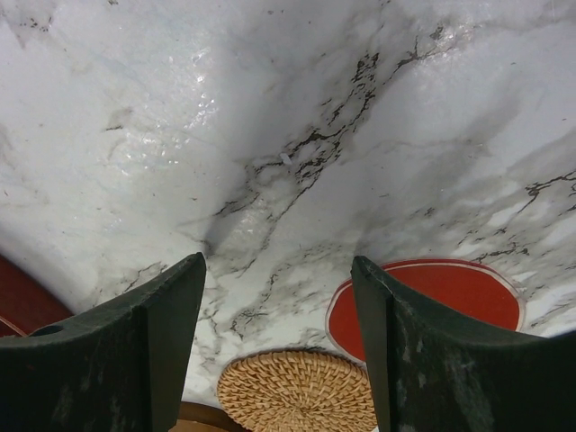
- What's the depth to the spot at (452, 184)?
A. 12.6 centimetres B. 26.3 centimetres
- A.
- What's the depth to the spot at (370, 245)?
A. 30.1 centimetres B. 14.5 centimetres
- B.
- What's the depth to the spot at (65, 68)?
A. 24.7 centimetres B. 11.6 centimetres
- B.
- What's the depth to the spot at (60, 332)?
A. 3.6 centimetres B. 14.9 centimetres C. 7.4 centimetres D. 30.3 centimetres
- C.
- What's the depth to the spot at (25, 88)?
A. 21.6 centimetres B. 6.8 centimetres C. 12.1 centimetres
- C.
